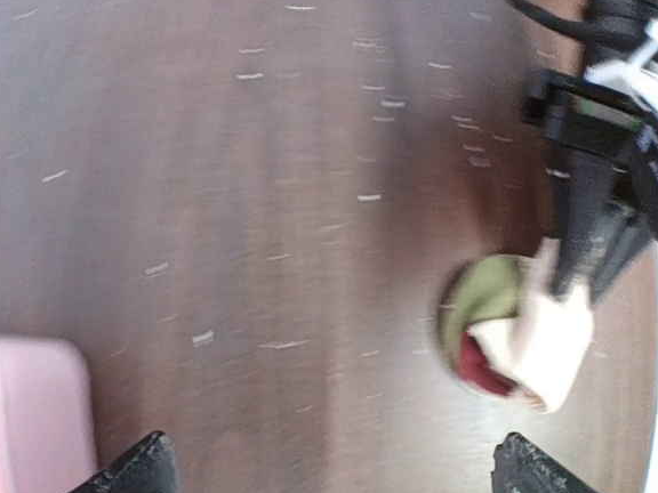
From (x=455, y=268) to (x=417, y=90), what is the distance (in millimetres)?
110

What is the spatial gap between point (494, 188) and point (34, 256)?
0.988 feet

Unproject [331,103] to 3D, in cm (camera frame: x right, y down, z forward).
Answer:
(0.2, -8.6, 22.0)

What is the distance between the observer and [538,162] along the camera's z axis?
0.207 m

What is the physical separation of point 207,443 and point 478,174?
0.216 m

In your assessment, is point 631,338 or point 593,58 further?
point 631,338

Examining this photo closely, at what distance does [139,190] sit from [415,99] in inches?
6.96

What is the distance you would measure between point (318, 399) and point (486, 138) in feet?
0.580

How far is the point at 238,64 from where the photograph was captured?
0.230 meters

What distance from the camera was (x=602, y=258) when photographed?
14.6 cm

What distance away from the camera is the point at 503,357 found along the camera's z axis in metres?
0.162

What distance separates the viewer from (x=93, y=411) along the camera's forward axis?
0.192 m

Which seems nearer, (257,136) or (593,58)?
(593,58)

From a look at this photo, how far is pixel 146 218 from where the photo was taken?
0.698 ft

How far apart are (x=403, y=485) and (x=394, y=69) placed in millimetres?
245

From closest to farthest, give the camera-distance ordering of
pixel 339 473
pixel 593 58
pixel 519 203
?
pixel 593 58 → pixel 339 473 → pixel 519 203

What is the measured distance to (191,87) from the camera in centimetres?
22.9

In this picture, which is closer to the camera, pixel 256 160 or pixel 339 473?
pixel 339 473

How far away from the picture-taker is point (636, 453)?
16.8 centimetres

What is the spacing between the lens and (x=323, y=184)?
0.210m

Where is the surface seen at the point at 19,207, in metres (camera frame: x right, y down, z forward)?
(-0.230, -0.032, 0.222)

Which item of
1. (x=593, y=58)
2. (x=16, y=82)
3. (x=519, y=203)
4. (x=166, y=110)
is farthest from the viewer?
(x=16, y=82)

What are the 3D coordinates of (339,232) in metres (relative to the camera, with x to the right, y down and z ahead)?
(0.006, -0.008, 0.205)
